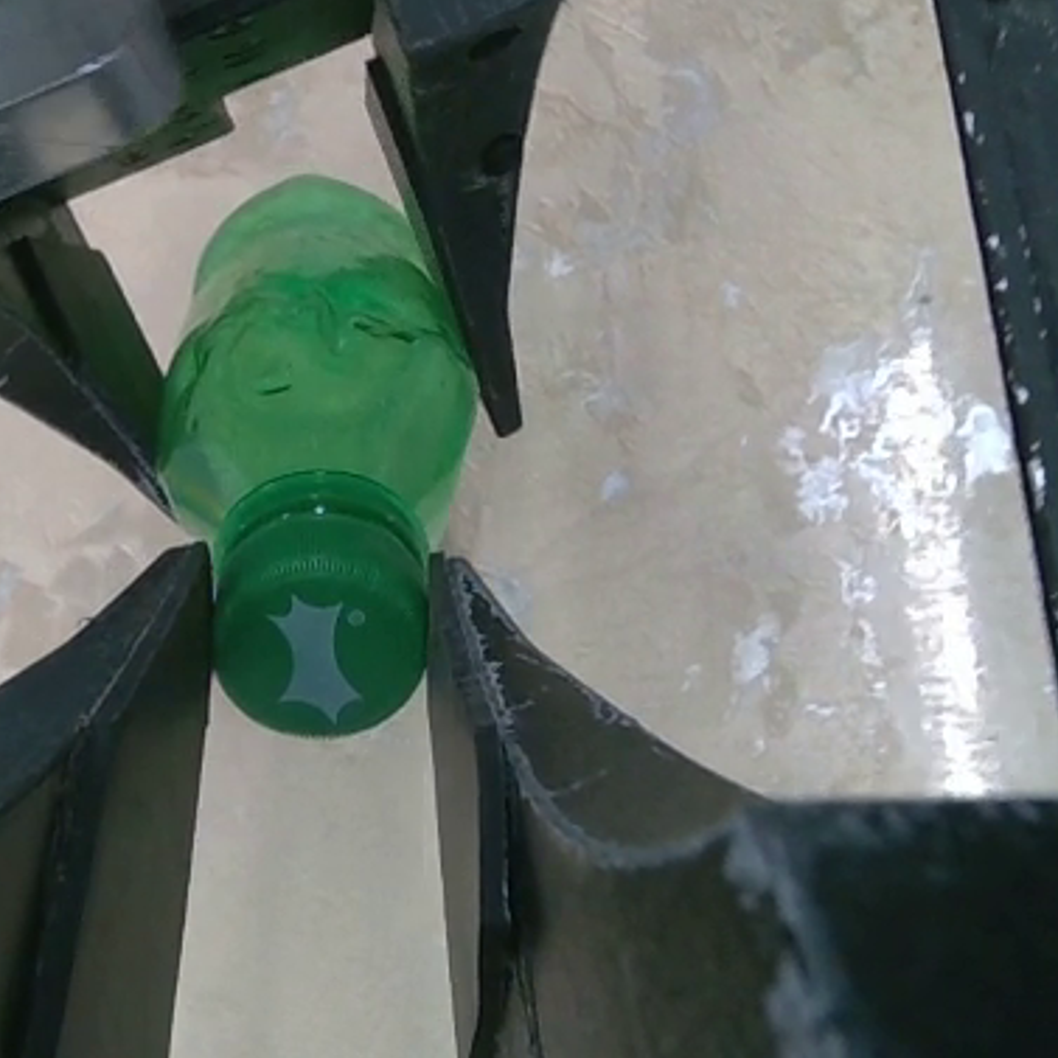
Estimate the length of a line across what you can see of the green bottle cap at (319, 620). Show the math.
Actual span ≈ 3.6 cm
Edges: (319, 475), (319, 733)
Apparent span = 733 − 475 = 258 px
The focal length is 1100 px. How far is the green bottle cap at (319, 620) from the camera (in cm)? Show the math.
Depth = focal length × actual span / apparent span = 1100 × 3.6 / 258 = 15.3 cm
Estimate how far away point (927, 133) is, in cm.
33.6
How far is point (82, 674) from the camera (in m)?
0.101
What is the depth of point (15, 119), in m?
0.088
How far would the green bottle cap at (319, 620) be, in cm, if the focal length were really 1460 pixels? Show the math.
Depth = focal length × actual span / apparent span = 1460 × 3.6 / 258 = 20.4 cm
